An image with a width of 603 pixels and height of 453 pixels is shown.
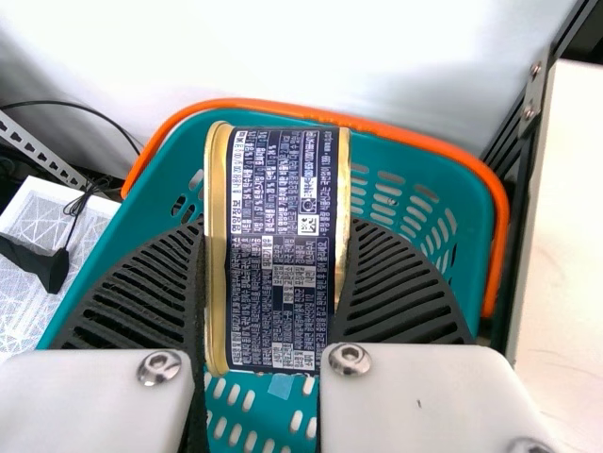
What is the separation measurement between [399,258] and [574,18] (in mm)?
261

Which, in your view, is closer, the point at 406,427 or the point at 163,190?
the point at 406,427

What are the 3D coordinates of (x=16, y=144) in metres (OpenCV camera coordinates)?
(-0.486, -0.129, 0.620)

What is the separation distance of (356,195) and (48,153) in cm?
64.1

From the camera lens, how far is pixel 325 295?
11.7cm

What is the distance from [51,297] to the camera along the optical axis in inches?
22.09

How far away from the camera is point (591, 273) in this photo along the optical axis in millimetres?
207

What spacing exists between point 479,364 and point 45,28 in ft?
2.247

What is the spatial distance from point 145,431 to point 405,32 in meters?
0.358

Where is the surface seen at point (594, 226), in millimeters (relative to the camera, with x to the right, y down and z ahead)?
(175, 3, 217)

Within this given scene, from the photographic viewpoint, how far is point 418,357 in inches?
2.67

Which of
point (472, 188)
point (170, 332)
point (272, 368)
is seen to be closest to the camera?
point (170, 332)

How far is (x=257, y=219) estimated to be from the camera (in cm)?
11.8

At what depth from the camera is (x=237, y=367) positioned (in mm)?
122

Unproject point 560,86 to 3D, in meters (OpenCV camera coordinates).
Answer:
(0.181, -0.094, 0.255)

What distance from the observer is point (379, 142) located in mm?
301

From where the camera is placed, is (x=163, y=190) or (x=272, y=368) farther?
(x=163, y=190)

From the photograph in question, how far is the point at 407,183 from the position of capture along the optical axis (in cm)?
32.0

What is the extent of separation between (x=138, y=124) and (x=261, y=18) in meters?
0.414

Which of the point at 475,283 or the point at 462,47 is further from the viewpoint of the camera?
the point at 462,47

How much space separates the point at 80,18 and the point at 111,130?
1.001 feet

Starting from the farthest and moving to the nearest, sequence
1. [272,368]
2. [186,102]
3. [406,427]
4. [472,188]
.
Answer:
1. [186,102]
2. [472,188]
3. [272,368]
4. [406,427]

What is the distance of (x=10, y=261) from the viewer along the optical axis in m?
0.573
